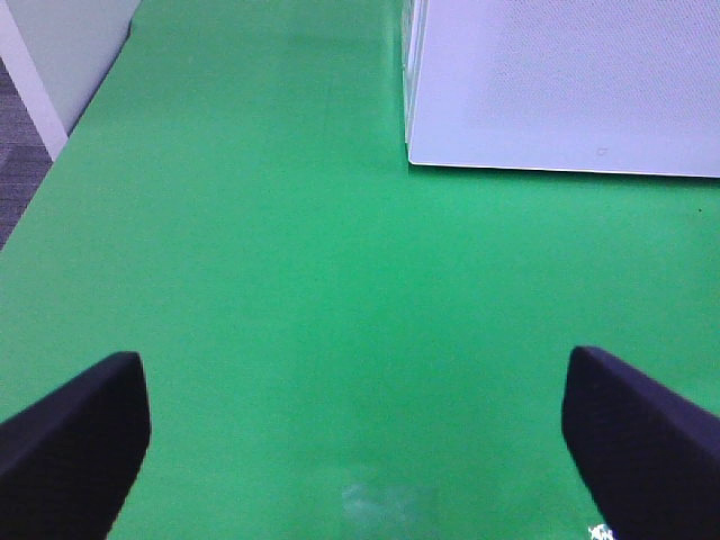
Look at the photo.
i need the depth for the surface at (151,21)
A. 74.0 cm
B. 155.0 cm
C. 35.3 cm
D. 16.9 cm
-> A
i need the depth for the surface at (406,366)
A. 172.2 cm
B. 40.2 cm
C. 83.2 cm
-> B
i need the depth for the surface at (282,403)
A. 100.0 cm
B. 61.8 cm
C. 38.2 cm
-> C
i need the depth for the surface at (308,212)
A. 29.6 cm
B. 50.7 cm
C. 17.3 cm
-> B
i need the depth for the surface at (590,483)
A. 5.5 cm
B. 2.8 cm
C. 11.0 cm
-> C
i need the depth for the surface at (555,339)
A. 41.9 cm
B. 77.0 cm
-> A
